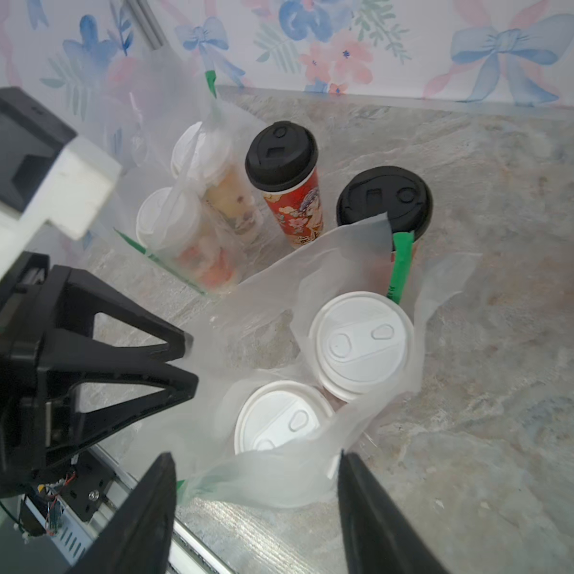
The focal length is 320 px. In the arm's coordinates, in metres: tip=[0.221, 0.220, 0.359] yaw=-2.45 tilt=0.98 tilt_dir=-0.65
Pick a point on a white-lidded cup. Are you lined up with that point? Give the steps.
White-lidded cup: at (361, 331)
Spot straight below the gripper: (355, 467)
Gap right in the picture ~ 0.029 m
Gap up in the picture ~ 0.094 m
Picture right, in the arm's axes = (cos(yaw), sin(yaw)) = (cos(-2.45), sin(-2.45)) = (-0.770, -0.638)
Picture up, in the arm's axes = (-sin(yaw), cos(yaw)) = (0.638, -0.770)
Move = gap right * picture right + gap up * picture up = 0.029 * (-0.770, -0.638) + 0.094 * (0.638, -0.770) = (0.038, -0.091) m
Target = tip + move = (0.221, 0.220) + (0.038, -0.091) = (0.259, 0.129) m
Distance to move = sqrt(0.038**2 + (-0.091)**2) = 0.099 m
Lined up (within 0.02 m)? 0.099 >= 0.02, so no
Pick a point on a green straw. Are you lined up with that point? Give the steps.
Green straw: at (403, 240)
Spot straight below the gripper: (355, 467)
Gap right in the picture ~ 0.067 m
Gap up in the picture ~ 0.138 m
Picture right, in the arm's axes = (cos(yaw), sin(yaw)) = (cos(-2.45), sin(-2.45)) = (-0.770, -0.638)
Picture up, in the arm's axes = (-sin(yaw), cos(yaw)) = (0.638, -0.770)
Move = gap right * picture right + gap up * picture up = 0.067 * (-0.770, -0.638) + 0.138 * (0.638, -0.770) = (0.036, -0.149) m
Target = tip + move = (0.221, 0.220) + (0.036, -0.149) = (0.257, 0.071) m
Distance to move = sqrt(0.036**2 + (-0.149)**2) = 0.153 m
Lined up (within 0.02 m)? 0.153 >= 0.02, so no
